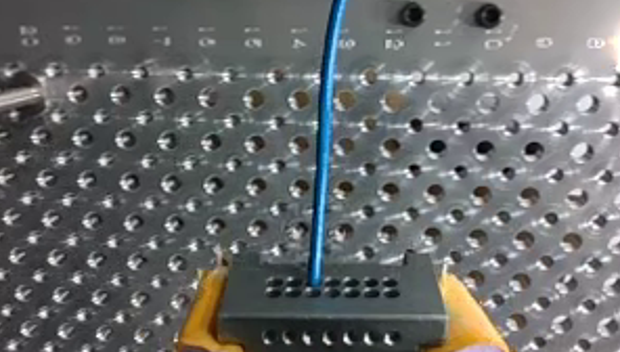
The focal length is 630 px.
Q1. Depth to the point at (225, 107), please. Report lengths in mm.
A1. The point at (225, 107) sits about 281 mm away.

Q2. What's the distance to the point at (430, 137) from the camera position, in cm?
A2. 27 cm.

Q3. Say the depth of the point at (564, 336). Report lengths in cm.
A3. Approximately 29 cm.

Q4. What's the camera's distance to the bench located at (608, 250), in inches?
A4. Maybe 11 in.

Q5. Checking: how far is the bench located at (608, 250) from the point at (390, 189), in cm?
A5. Approximately 10 cm.

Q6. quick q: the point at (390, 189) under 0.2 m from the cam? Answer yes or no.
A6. no

